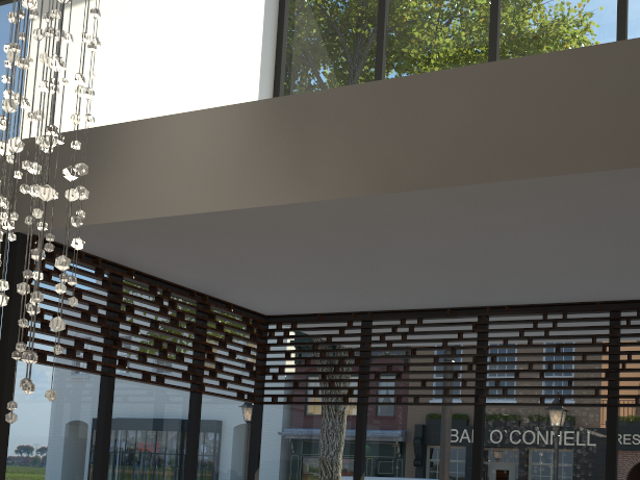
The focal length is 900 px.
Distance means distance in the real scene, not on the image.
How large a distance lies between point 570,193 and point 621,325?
2.05m

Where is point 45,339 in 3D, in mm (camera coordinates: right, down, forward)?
(-1435, 532, 4809)

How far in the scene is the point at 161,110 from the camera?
603cm

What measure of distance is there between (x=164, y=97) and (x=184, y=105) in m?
0.20

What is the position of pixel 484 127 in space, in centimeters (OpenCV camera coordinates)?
(66, -44, 365)

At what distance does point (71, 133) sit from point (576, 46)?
3.29m

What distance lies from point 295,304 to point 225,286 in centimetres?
61

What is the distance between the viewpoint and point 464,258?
15.4ft

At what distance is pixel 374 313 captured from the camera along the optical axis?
20.6 ft

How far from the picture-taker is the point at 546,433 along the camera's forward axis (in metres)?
5.47

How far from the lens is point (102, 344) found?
17.0ft

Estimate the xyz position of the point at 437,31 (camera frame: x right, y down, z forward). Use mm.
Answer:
(845, -1451, 6655)

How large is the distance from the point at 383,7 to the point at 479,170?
358 cm

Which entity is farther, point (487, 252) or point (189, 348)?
point (189, 348)

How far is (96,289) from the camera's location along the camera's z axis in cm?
533

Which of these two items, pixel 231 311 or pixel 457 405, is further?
pixel 231 311

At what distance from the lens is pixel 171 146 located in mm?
4446

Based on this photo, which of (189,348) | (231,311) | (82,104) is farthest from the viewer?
(231,311)

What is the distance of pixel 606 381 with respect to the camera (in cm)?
538

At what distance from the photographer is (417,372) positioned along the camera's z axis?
5939mm

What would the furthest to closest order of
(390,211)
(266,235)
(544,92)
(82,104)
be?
1. (82,104)
2. (266,235)
3. (390,211)
4. (544,92)

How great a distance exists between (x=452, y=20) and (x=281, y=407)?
3004 mm

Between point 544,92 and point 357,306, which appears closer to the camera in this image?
point 544,92
